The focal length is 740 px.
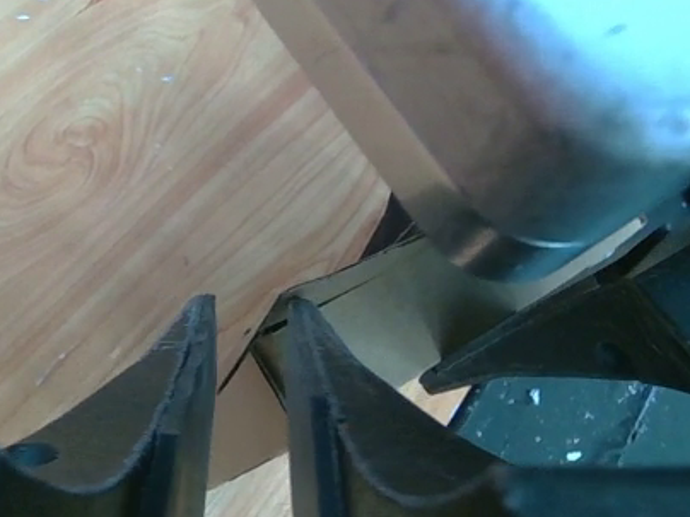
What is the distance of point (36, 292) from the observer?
8.72 inches

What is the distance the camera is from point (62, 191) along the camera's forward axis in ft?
0.765

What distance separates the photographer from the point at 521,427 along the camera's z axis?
289mm

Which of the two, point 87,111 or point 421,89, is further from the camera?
point 87,111

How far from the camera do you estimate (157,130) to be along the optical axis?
255 mm

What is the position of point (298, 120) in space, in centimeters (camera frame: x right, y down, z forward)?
(-1.9, -5.3, 28.2)

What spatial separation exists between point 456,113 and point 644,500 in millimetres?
23

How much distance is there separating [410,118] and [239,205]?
215 mm

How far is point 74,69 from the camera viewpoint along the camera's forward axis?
0.246m

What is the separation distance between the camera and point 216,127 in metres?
0.266

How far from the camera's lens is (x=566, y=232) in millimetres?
48

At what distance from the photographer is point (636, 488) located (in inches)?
1.37

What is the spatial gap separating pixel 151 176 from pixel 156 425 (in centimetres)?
17.8

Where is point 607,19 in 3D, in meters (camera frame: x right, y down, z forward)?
(0.013, -0.012, 0.038)

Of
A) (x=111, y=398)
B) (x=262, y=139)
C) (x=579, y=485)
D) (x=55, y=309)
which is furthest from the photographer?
(x=262, y=139)

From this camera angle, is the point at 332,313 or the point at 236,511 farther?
the point at 236,511

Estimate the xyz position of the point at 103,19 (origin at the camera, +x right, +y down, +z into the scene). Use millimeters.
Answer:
(-88, -87, 256)

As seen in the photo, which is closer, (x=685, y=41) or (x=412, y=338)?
(x=685, y=41)

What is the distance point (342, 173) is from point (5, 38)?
0.131m

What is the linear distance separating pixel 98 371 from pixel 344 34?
0.194 meters

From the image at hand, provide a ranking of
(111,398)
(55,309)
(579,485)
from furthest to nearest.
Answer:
(55,309) → (111,398) → (579,485)

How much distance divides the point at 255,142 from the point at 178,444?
0.203 meters

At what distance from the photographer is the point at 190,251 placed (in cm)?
24.8
